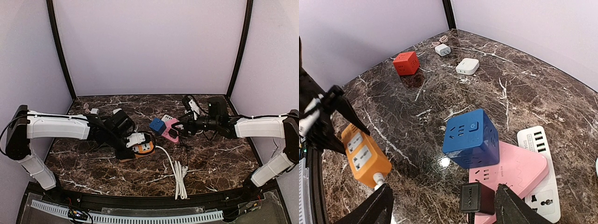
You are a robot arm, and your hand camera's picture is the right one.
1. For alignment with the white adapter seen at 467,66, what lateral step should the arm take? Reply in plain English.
In the left-right direction, the white adapter seen at 467,66 is displaced from the claw by 6.4 centimetres right.
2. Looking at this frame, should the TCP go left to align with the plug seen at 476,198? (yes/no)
No
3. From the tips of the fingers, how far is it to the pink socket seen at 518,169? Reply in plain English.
The Euclidean distance from the gripper fingertips to the pink socket seen at 518,169 is 13.7 centimetres.
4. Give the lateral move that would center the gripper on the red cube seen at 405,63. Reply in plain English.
The lateral shift required before the jaws line up with the red cube seen at 405,63 is 12.1 centimetres left.
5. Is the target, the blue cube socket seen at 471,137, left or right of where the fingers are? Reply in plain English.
Relative to my fingers, the blue cube socket seen at 471,137 is on my right.
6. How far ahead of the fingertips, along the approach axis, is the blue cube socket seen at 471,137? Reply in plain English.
Measured along the approach axis, the fingertips are short of the blue cube socket seen at 471,137 by 9.7 centimetres.
